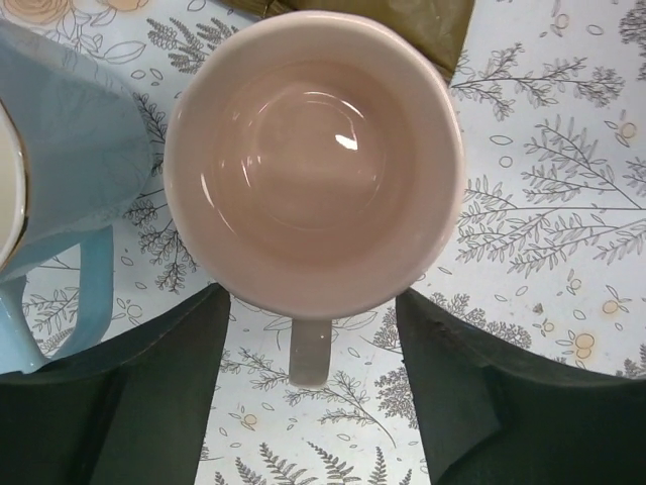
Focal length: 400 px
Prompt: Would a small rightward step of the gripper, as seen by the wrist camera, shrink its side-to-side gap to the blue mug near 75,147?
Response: no

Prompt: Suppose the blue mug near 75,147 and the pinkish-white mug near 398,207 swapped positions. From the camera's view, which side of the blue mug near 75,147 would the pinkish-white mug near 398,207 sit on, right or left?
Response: left

